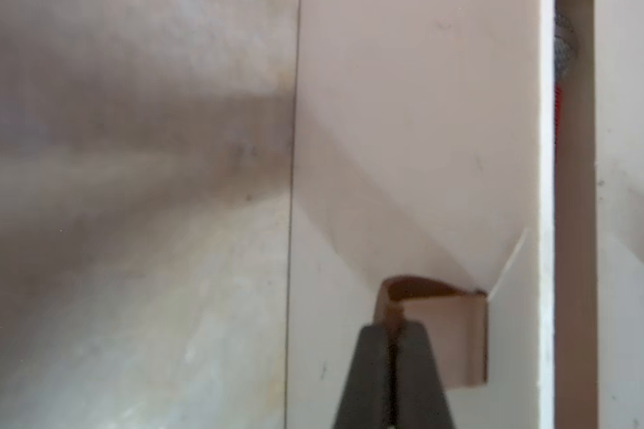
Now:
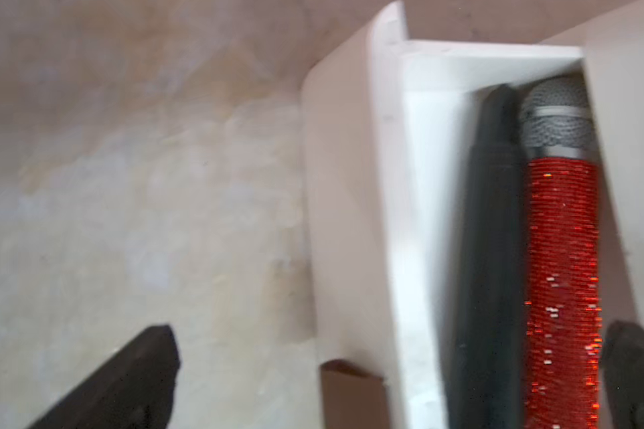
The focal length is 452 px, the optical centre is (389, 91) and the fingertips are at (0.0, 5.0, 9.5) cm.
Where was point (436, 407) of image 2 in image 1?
[551, 325]
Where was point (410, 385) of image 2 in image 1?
[542, 297]
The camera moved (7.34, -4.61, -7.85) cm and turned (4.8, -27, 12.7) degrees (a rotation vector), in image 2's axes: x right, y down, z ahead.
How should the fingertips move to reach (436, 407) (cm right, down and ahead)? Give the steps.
In image 1: (551, 325)
Lens distortion: small
Without the rotation = (551, 325) rotated by (-4.8, 27, -12.7) degrees = (982, 398)
Disparity in x = 982 - 436 = 546 px
Pixels from centre = 982 - 389 = 593 px
Depth = (focal length * move right - pixels from centre * move ahead) / disparity = (452 * 7.34 - 593 * (-7.85)) / 546 = (3317.68 - (-4655.05)) / 546 = 7972.73 / 546 = 14.6 cm
Right of the camera: about 1.5 cm
Down from the camera: about 9.6 cm
From the fingertips = (right, down, depth) - fingertips = (1.5, 9.6, 14.6) - (0.0, 5.0, 9.5) = (1.5, 4.6, 5.1) cm
If I closed now, would that point be between the fingertips? no
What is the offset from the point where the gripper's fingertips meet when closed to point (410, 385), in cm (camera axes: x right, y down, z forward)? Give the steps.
In image 1: (542, 297)
Lens distortion: small
Without the rotation = (542, 297) rotated by (-4.8, 27, -12.7) degrees = (948, 353)
Disparity in x = 948 - 410 = 538 px
Pixels from centre = 948 - 389 = 559 px
Depth = (focal length * move right - pixels from centre * move ahead) / disparity = (452 * 7.34 - 559 * (-7.85)) / 538 = (3317.68 - (-4388.15)) / 538 = 7705.83 / 538 = 14.3 cm
Right of the camera: about 0.6 cm
Down from the camera: about 8.7 cm
From the fingertips = (right, down, depth) - fingertips = (0.6, 8.7, 14.3) - (0.0, 5.0, 9.5) = (0.6, 3.7, 4.8) cm
If I closed now, would that point be between the fingertips? no
